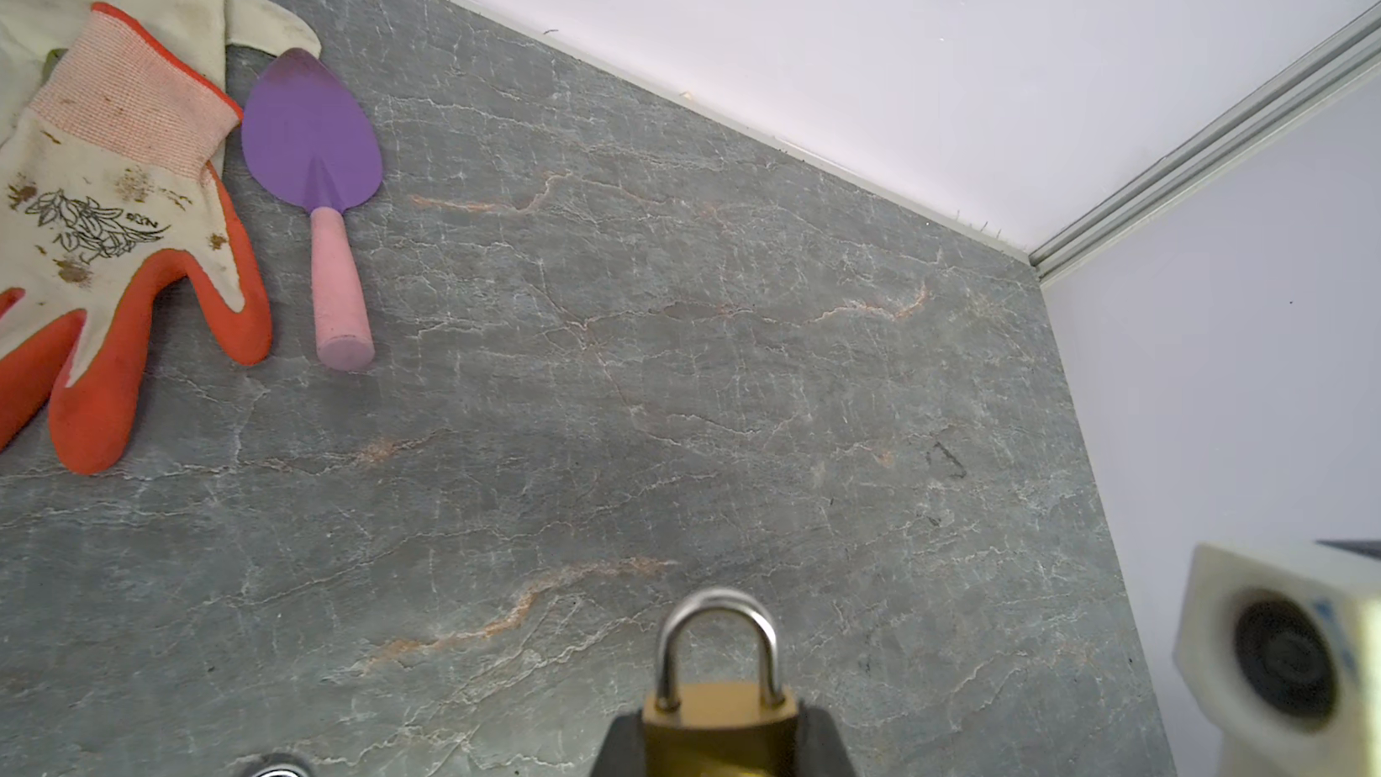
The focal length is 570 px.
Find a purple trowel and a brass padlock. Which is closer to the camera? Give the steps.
Purple trowel: pixel (313, 155), depth ≈ 35.3 cm
Brass padlock: pixel (717, 731), depth ≈ 8.5 cm
Depths: 8.5 < 35.3
Closer to the camera: brass padlock
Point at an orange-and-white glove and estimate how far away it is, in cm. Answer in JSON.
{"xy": [95, 212], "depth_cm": 28.2}
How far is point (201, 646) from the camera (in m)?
0.26
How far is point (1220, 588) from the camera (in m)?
0.11
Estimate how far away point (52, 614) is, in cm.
24.0
